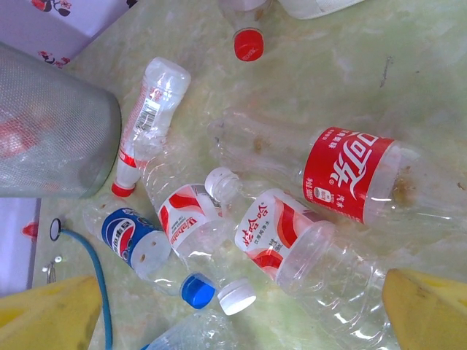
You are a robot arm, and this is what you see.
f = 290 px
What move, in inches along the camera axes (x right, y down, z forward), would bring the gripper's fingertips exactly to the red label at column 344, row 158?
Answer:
(2.8, -1.9, 3.7)
